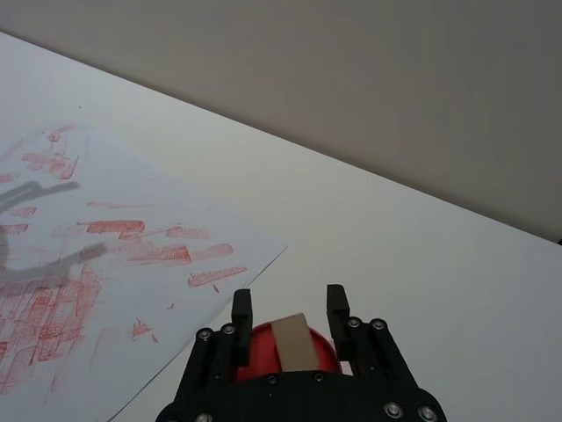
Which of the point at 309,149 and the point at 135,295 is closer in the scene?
the point at 135,295

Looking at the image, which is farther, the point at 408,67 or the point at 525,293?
the point at 408,67

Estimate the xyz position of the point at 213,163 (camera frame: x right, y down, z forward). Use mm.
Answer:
(-65, -47, 342)

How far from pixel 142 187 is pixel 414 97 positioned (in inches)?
9.96

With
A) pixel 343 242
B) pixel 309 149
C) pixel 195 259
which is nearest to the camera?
pixel 195 259

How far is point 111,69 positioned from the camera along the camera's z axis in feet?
1.602

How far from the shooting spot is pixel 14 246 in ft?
0.819

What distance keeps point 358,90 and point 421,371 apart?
9.46 inches

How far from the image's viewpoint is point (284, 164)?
350 millimetres

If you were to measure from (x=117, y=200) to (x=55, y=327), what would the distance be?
11.6 centimetres

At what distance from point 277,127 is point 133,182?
0.558ft

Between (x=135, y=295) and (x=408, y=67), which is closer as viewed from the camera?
(x=135, y=295)

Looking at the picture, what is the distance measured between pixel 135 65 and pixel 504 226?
0.469 m

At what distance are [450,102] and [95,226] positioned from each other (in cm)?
30.6

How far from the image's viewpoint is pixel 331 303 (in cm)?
16.1

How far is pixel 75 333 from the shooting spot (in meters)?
0.208

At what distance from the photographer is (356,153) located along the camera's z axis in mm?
366

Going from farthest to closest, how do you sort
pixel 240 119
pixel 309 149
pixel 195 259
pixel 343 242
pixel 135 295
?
pixel 240 119
pixel 309 149
pixel 343 242
pixel 195 259
pixel 135 295

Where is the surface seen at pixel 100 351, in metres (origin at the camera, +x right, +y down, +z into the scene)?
(-0.106, 0.082, 0.202)

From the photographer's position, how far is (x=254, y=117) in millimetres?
407

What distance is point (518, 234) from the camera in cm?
29.4

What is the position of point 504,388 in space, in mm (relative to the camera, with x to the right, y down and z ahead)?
(138, 109, 210)

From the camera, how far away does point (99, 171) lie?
31.8 centimetres
